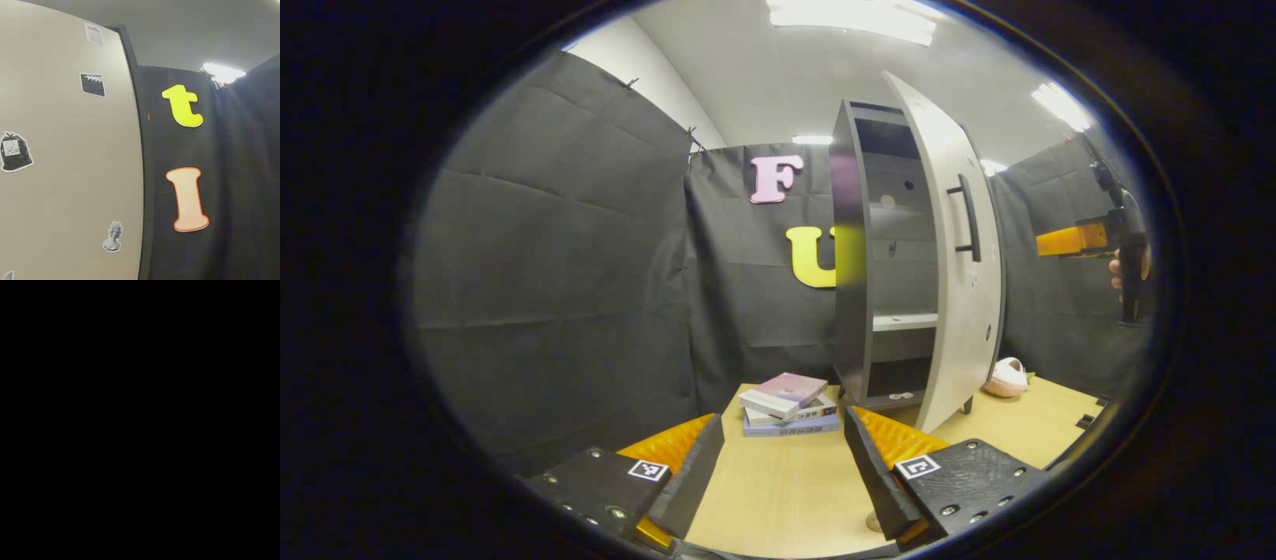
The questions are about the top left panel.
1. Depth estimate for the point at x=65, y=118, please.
Roughly 29.8 cm
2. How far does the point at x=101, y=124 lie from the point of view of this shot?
Roughly 33.6 cm
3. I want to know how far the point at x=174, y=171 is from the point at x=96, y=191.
Roughly 72.4 cm
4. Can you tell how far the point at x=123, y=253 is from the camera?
Roughly 31.5 cm
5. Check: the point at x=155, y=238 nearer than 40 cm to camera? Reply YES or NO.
NO
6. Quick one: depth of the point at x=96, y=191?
Roughly 30.3 cm
